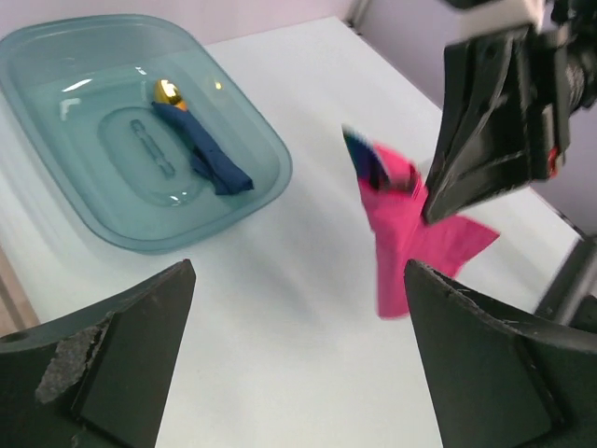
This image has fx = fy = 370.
Prompt: Left or right: which way must the jaws travel to line up with the pink paper at pixel (x=444, y=245)?
Response: right

Prompt: Along the gripper's forward direction, how far do the fingertips have left to the pink paper at pixel (x=444, y=245)? (Unit: cm) Roughly is fine. Just the number.
Response: 8

